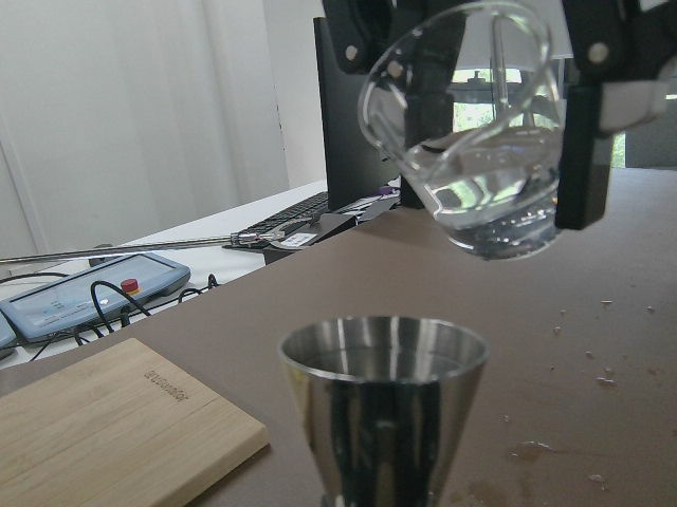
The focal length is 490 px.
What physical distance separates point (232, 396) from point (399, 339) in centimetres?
27.6

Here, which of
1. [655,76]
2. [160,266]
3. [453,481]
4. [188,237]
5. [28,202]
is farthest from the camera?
[28,202]

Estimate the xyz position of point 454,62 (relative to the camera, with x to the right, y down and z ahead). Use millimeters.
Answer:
(31, -52, 133)

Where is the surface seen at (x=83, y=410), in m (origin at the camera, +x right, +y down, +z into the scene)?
(-0.221, 0.133, 0.425)

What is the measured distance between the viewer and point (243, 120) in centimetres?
242.1

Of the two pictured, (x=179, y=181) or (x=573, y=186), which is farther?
(x=179, y=181)

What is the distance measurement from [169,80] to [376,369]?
2.697 m

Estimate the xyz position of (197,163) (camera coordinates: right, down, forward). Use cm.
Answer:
(-77.2, -50.8, 268.0)

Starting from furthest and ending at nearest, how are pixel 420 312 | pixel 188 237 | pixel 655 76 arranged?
1. pixel 188 237
2. pixel 420 312
3. pixel 655 76

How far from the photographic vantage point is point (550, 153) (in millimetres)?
136

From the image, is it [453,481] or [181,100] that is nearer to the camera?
[453,481]

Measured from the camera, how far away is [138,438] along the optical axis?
38.3 centimetres

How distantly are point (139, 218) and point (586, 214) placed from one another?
2703mm

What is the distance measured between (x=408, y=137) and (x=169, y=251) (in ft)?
3.586

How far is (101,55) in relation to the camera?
232.9 centimetres

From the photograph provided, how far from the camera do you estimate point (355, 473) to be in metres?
0.240

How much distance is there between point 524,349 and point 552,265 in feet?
0.698

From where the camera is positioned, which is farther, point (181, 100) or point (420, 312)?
point (181, 100)

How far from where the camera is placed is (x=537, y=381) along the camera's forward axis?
425 millimetres

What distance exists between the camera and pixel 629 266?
2.020 ft

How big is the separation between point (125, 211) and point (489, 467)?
8.280 feet

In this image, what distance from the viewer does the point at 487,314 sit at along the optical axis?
54.4 cm

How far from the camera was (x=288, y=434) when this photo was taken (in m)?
0.395
